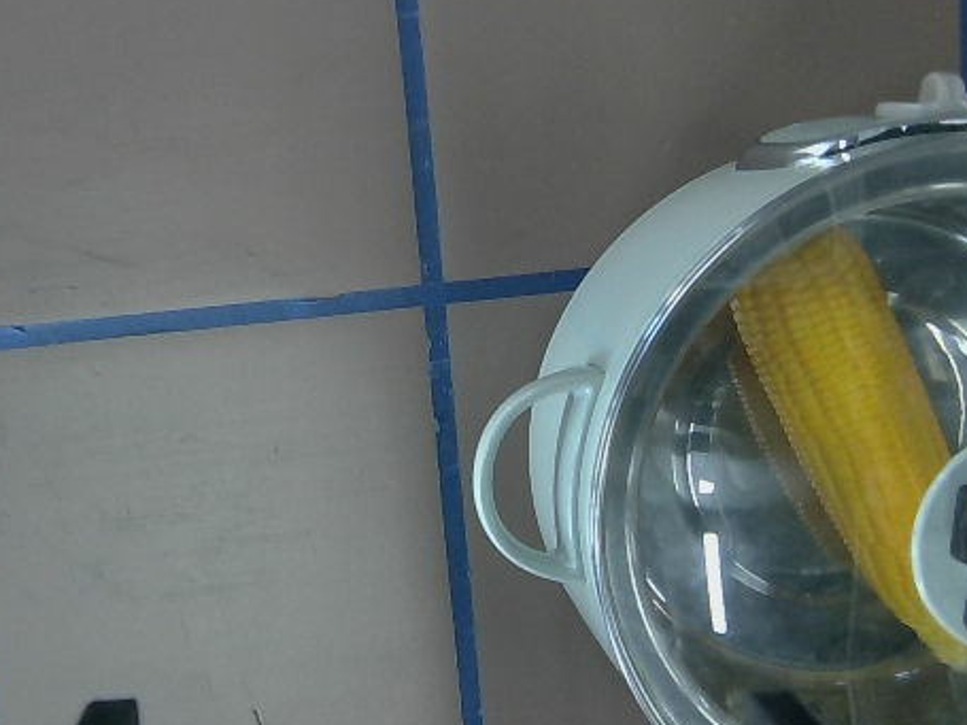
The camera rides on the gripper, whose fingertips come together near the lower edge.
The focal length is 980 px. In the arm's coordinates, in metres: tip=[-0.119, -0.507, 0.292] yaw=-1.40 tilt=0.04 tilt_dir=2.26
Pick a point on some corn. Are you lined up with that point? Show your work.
Corn: at (821, 334)
Going straight down, the gripper lands at: (406, 410)
Error right in the picture: about 0.146 m
Error up in the picture: about 0.043 m
Picture right, in the arm's axes = (cos(yaw), sin(yaw)) = (cos(-1.40), sin(-1.40)) = (0.170, -0.985)
Picture up, in the arm's axes = (-sin(yaw), cos(yaw)) = (0.985, 0.170)
Move = error right * picture right + error up * picture up = 0.146 * (0.170, -0.985) + 0.043 * (0.985, 0.170) = (0.067, -0.136) m
Target = tip + move = (-0.119, -0.507) + (0.067, -0.136) = (-0.052, -0.643) m
Length of the move = sqrt(0.067^2 + (-0.136)^2) = 0.152 m
Lined up (within 0.02 m)? 0.152 >= 0.02, so no
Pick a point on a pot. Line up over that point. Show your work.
Pot: at (693, 536)
Going straight down, the gripper lands at: (406, 410)
Error right in the picture: about 0.120 m
Error up in the picture: about -0.046 m
Picture right, in the arm's axes = (cos(yaw), sin(yaw)) = (cos(-1.40), sin(-1.40)) = (0.170, -0.985)
Picture up, in the arm's axes = (-sin(yaw), cos(yaw)) = (0.985, 0.170)
Move = error right * picture right + error up * picture up = 0.120 * (0.170, -0.985) + (-0.046) * (0.985, 0.170) = (-0.025, -0.126) m
Target = tip + move = (-0.119, -0.507) + (-0.025, -0.126) = (-0.144, -0.633) m
Length of the move = sqrt((-0.025)^2 + (-0.126)^2) = 0.128 m
Already lined up (within 0.02 m)? 0.128 >= 0.02, so no
